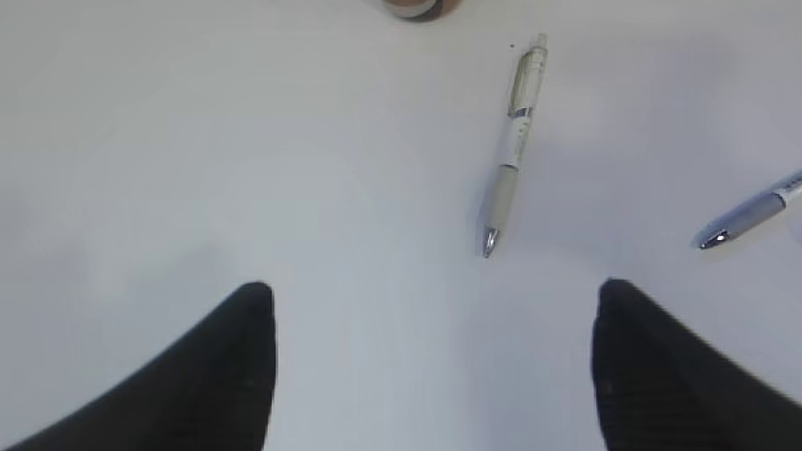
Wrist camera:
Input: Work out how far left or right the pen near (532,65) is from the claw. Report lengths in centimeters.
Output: Right 6.4 centimeters
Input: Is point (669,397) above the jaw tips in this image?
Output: No
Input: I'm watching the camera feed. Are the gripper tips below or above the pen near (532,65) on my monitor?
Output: Below
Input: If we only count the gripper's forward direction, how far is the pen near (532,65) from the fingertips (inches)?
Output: About 11.6 inches
